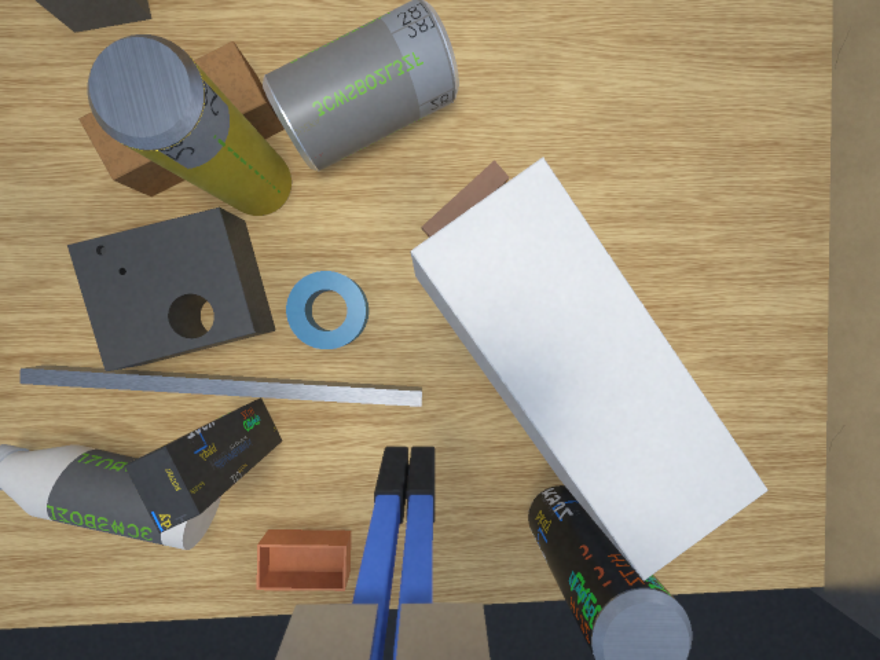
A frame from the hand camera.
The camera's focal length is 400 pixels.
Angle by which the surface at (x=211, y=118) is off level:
90 deg
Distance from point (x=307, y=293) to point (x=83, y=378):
177 mm
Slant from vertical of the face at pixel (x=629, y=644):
90 deg
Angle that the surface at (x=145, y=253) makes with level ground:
0 deg
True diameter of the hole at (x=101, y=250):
7 mm
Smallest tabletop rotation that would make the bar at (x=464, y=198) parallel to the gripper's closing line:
42 deg
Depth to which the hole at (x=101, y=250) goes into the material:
4 mm
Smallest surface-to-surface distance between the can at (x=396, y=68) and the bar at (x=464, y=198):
52 mm
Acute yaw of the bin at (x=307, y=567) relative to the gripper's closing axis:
2 deg
